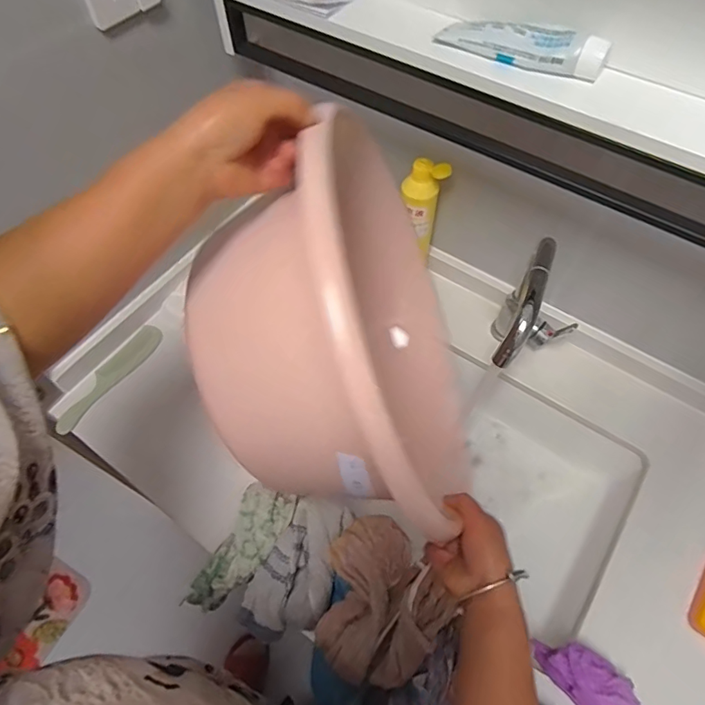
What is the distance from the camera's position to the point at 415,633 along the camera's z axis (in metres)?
0.488

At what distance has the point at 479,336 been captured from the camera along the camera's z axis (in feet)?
2.694

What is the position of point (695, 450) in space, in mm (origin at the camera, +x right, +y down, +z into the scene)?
(510, 146, 719)

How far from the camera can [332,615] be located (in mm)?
513

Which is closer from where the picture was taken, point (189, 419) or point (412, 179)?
point (412, 179)

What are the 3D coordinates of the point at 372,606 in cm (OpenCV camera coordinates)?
(2.1, 26.8, 50.9)

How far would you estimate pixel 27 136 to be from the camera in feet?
2.072

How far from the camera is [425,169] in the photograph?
66.8 cm

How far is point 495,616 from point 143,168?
439 mm

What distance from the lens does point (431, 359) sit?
75.2 centimetres

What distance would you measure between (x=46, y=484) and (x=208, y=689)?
0.186 m

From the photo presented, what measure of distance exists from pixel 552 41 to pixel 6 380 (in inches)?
21.13

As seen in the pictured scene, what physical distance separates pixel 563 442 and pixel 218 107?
0.706 meters

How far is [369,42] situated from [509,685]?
62.3 centimetres

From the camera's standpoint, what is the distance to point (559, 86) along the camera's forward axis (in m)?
0.467

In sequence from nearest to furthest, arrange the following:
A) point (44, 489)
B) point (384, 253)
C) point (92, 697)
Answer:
point (92, 697) → point (44, 489) → point (384, 253)

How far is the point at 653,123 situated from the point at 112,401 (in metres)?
0.795

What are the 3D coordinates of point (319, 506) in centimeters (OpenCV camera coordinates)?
(-4.1, 19.2, 60.1)

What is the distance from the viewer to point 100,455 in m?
0.771

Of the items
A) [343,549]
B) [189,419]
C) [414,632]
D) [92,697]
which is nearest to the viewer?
[92,697]

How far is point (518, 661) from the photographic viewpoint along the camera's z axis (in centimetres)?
38.2

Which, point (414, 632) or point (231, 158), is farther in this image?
point (414, 632)

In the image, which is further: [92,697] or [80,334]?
[80,334]
